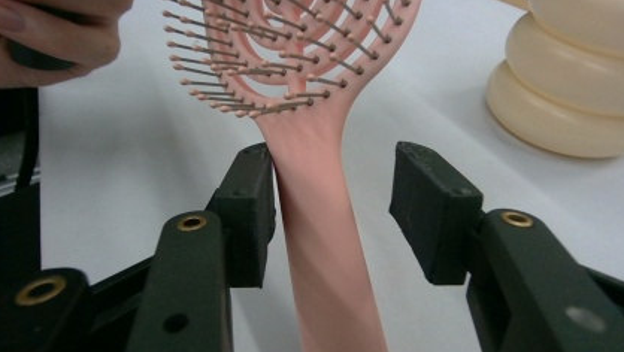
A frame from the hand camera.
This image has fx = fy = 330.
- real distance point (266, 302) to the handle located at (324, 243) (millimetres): 66
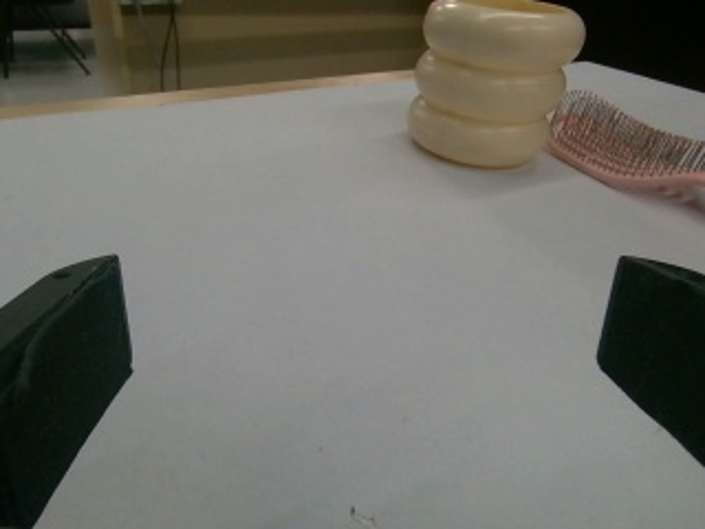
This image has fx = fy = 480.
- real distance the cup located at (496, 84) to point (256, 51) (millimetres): 1445
